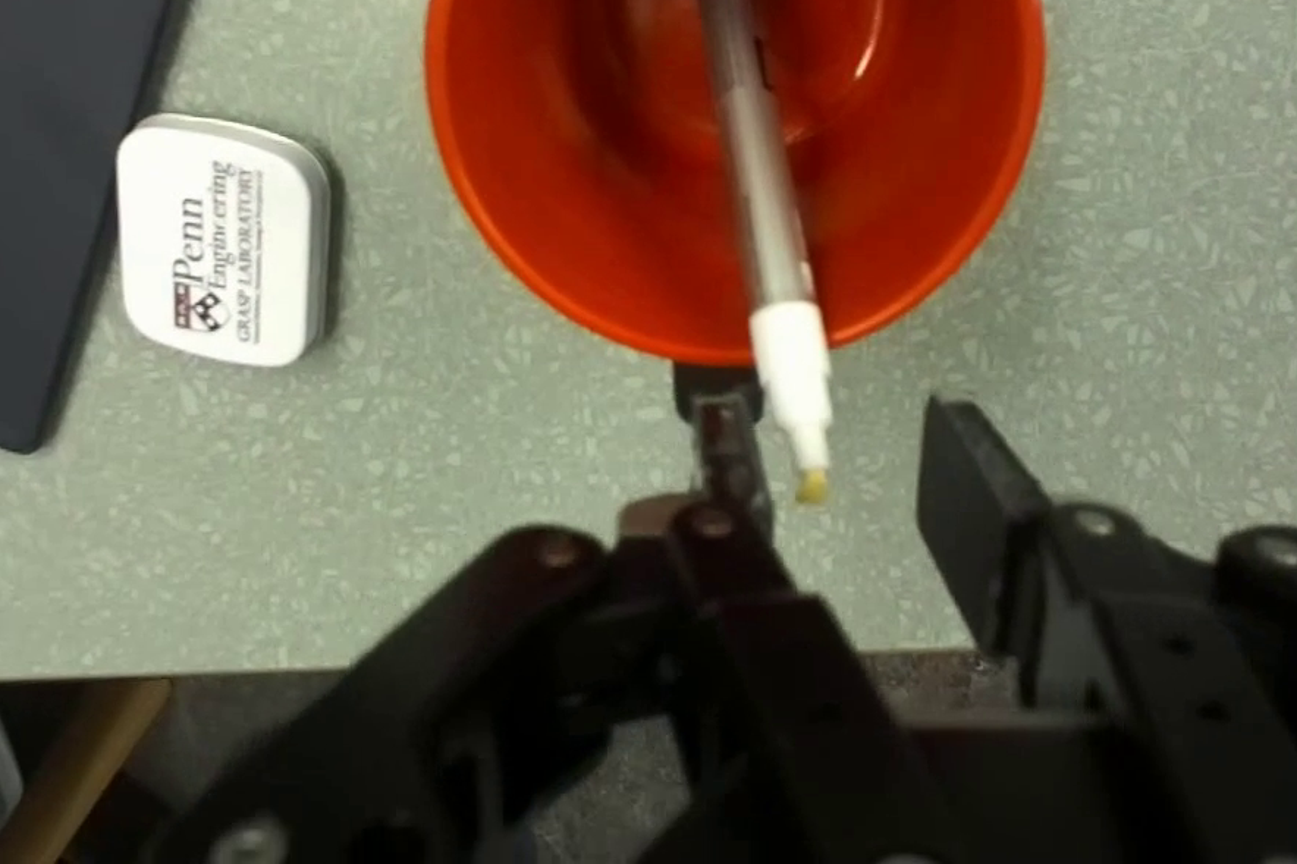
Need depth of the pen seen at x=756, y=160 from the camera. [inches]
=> 6.8
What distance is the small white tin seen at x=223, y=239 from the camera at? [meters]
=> 0.259
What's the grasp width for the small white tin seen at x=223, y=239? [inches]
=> 2.0
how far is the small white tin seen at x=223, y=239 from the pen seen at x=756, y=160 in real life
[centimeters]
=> 14.6
